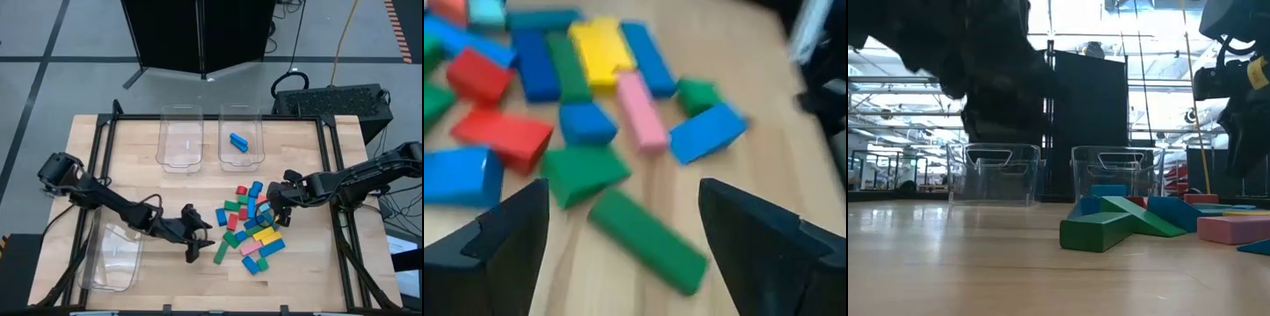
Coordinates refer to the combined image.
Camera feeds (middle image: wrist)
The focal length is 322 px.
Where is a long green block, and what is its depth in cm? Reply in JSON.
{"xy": [648, 242], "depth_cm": 18.3}
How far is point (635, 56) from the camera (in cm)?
28.4
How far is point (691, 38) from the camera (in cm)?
35.4
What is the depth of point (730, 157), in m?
0.26
